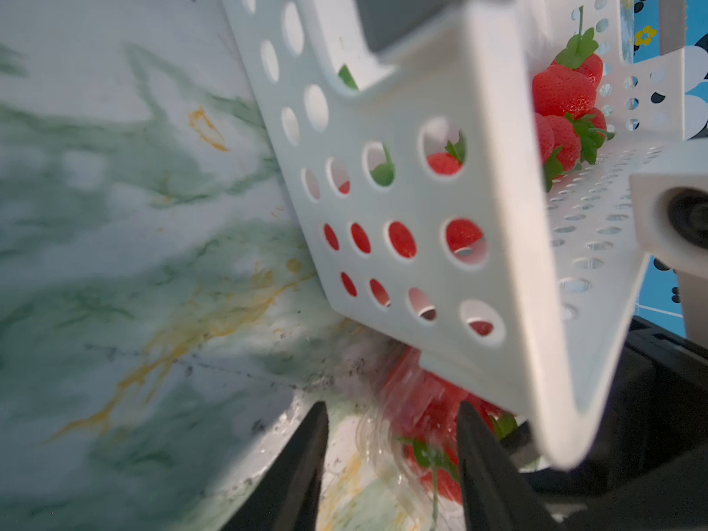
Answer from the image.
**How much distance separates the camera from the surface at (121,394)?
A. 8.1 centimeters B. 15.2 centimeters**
A.

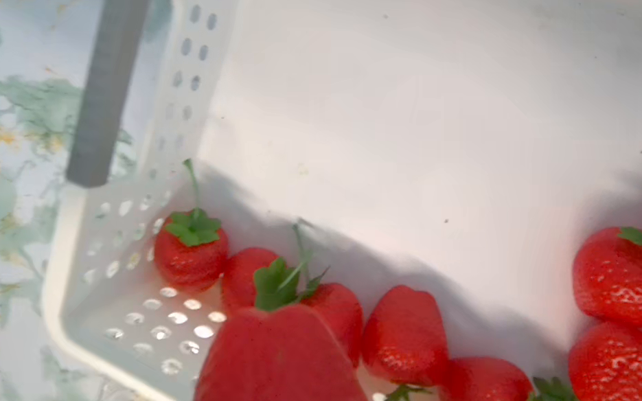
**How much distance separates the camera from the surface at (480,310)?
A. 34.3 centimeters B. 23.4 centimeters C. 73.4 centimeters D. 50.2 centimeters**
B.

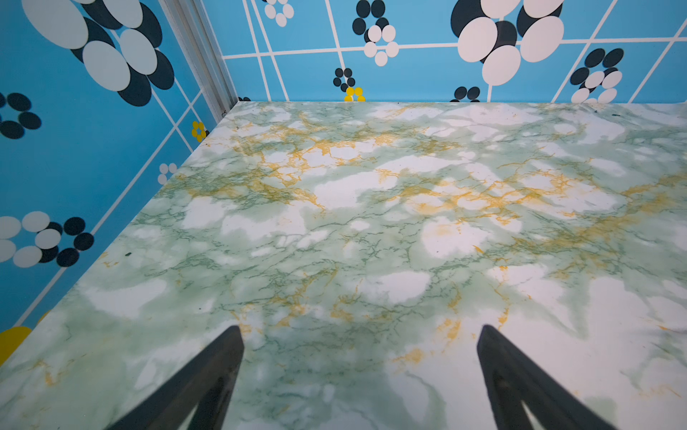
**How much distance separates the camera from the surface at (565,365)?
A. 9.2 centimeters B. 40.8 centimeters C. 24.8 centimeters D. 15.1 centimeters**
D.

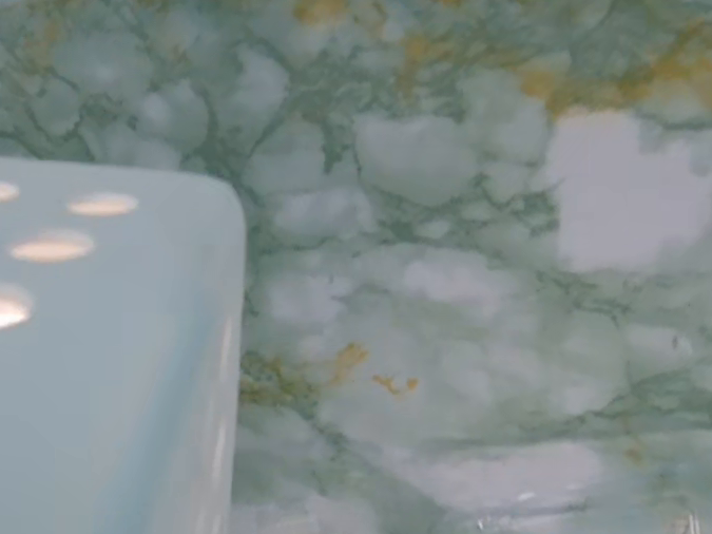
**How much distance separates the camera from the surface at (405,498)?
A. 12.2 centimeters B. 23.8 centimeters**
B.

